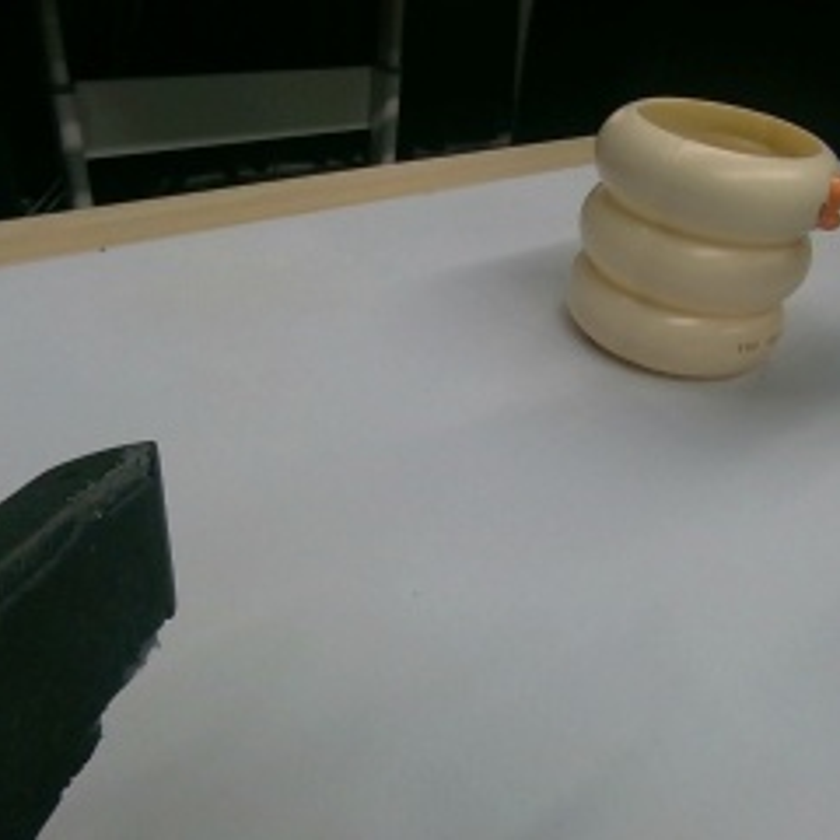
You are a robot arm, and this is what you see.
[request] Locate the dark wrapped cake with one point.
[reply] I can't find the dark wrapped cake in this picture.
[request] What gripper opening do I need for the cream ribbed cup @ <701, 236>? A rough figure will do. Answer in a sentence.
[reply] A gripper closing on the cream ribbed cup @ <701, 236> needs an opening of about 97 mm.
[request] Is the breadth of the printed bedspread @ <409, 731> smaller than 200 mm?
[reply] I can't find the printed bedspread in this picture.
